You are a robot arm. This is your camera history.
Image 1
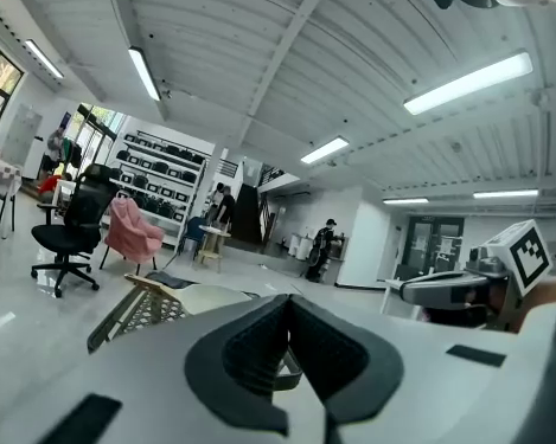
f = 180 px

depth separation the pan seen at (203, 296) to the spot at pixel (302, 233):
5.29 m
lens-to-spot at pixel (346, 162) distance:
3.37 m
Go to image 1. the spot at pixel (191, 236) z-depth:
3.52 m
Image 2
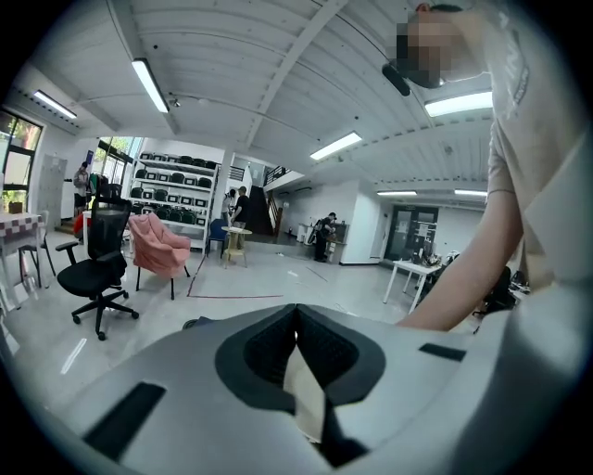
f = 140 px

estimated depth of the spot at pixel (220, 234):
2.92 m
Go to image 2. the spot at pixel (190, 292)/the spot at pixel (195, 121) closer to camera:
The spot at pixel (190, 292)
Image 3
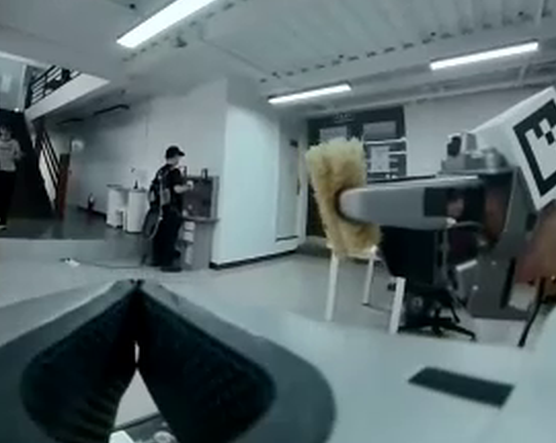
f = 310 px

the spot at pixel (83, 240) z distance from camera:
3.59 m
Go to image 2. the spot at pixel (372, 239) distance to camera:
4.83 m
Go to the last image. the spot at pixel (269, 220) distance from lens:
5.46 m
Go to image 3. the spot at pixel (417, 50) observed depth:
3.69 m
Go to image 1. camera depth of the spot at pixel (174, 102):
2.93 m
